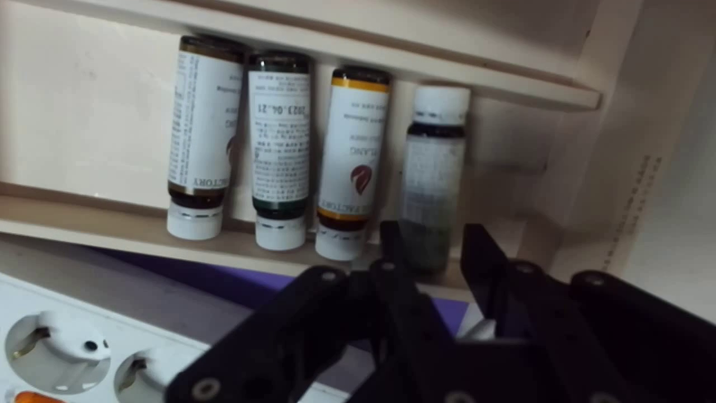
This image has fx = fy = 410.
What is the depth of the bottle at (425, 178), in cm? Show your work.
Real span ≈ 2.4 cm
Opposite edges: (402, 175), (460, 183)
Span in pixels = sqrt((460 - 402)^2 + (183 - 175)^2) = 59 px
Depth = focal length * real span / span in pixels = 410 * 2.4 / 59 = 16.7 cm
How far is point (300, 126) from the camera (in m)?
0.161
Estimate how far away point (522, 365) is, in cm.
8.9
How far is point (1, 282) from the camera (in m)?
0.151
